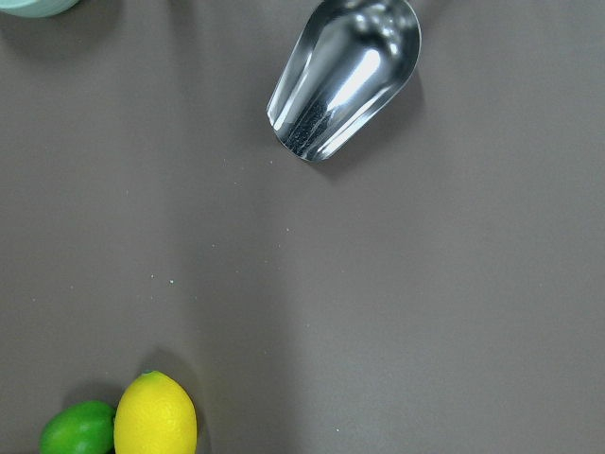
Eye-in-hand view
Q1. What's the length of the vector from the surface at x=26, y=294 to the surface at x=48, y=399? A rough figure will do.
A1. ~4 inches

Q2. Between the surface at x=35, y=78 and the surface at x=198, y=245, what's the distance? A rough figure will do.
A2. ~9 inches

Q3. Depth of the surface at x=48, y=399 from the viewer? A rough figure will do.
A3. ~17 inches

